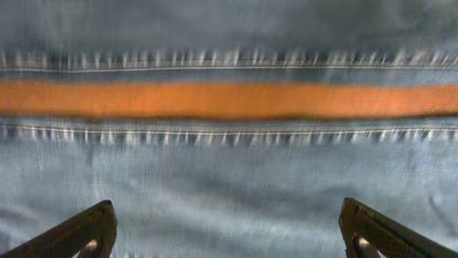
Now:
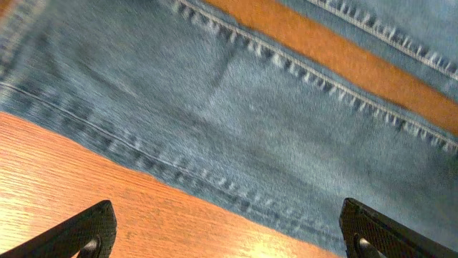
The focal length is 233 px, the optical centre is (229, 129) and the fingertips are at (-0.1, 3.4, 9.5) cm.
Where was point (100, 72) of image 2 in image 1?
[3, 207]
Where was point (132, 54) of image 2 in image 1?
[21, 184]
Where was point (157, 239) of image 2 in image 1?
out of view
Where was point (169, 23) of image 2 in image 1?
[36, 150]
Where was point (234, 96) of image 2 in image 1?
[112, 182]
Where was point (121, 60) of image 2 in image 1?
[14, 192]
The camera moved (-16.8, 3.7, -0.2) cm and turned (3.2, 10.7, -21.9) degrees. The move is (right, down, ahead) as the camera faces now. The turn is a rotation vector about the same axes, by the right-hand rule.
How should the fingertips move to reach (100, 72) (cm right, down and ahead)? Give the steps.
In image 1: (3, 207)
Lens distortion: small
With the camera's turn undone = (3, 207) rotated by (-3.2, -10.7, 21.9) degrees = (-126, 119)
Disparity in x = -126 - 100 = -226 px
Pixels from centre = -126 - 229 = -355 px
Depth = (focal length * move right - pixels from centre * move ahead) / disparity = (233 * (-16.8) - (-355) * (-0.2)) / (-226) = (-3914.4 - 71) / (-226) = -3985.4 / (-226) = 17.6 cm
Right of the camera ~ -9.9 cm
Down from the camera ~ -4.4 cm
From the fingertips = (right, down, depth) - fingertips = (-9.9, -4.4, 17.6) - (-0.1, 3.4, 9.5) = (-9.8, -7.8, 8.1) cm
Between the fingers? no
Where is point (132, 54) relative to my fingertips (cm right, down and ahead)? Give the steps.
In image 1: (21, 184)
Lens distortion: small
With the camera's turn undone = (21, 184) rotated by (-3.2, -10.7, 21.9) degrees = (-86, 101)
Disparity in x = -86 - 132 = -218 px
Pixels from centre = -86 - 229 = -315 px
Depth = (focal length * move right - pixels from centre * move ahead) / disparity = (233 * (-16.8) - (-315) * (-0.2)) / (-218) = (-3914.4 - 63) / (-218) = -3977.4 / (-218) = 18.2 cm
Right of the camera = (x - centre x) * depth / focal length = (132 - 229) * 18.2 / 233 = -7.6 cm
Down from the camera = (y - centre y) * depth / focal length = (54 - 129) * 18.2 / 233 = -5.9 cm
From the fingertips = (right, down, depth) - fingertips = (-7.6, -5.9, 18.2) - (-0.1, 3.4, 9.5) = (-7.5, -9.3, 8.7) cm
Between the fingers? no
